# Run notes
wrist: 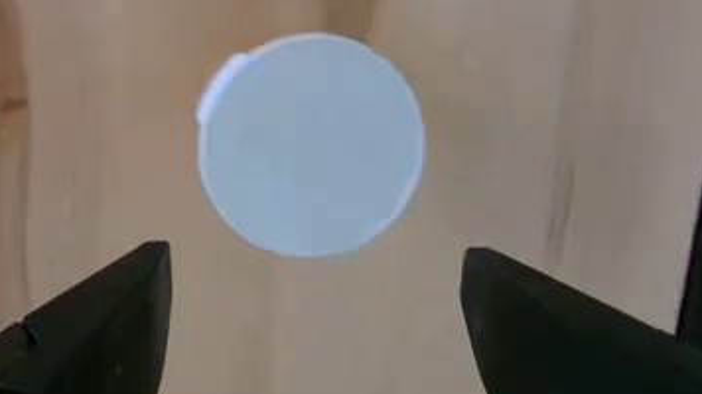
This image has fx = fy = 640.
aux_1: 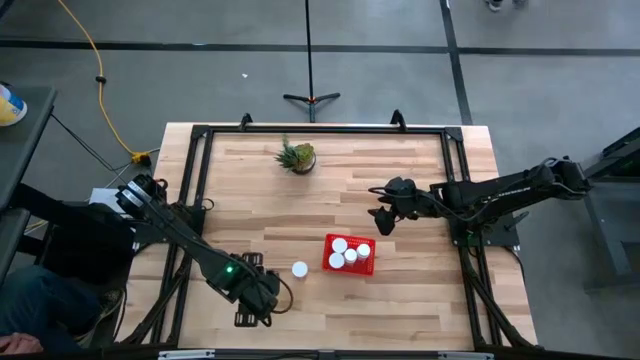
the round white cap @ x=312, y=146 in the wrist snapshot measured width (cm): 4.5
